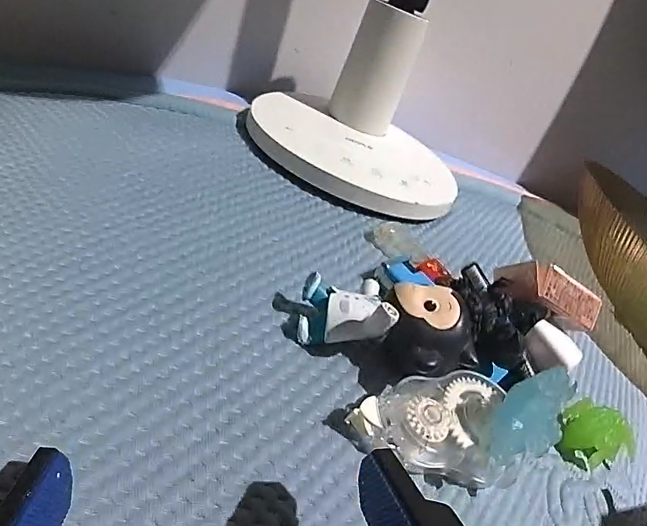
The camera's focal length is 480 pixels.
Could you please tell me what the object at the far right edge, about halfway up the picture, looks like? It looks like a gold-coloured, ribbed bowl or similar container that is partly out of view.
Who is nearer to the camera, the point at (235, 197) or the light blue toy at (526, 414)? the light blue toy at (526, 414)
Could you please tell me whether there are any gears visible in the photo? Yes, there are white gears visible inside a clear plastic case.
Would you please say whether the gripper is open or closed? The gripper is open, with a clear gap between its two fingers.
